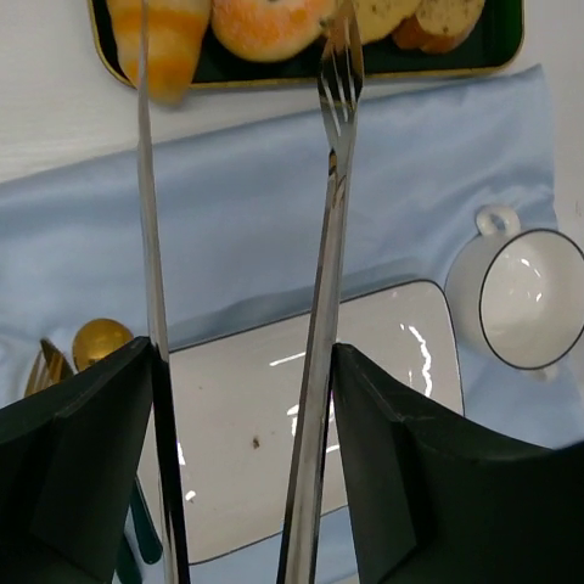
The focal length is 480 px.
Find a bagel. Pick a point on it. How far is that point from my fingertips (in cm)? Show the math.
Where the fingertips would meet: at (240, 350), depth ≈ 14.9 cm
Bagel: at (267, 24), depth ≈ 28.5 cm
Forward = object depth - fingertip depth = 28.5 - 14.9 = 13.6 cm
Right of the fingertips ≈ 1.0 cm
Down from the fingertips ≈ -18.0 cm
Total distance = sqrt(forward^2 + right^2 + down^2) = sqrt(13.6^2 + 1.0^2 + (-18.0)^2) = 22.6 cm
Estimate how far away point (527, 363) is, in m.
0.369
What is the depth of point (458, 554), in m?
0.059
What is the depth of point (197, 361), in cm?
32.1
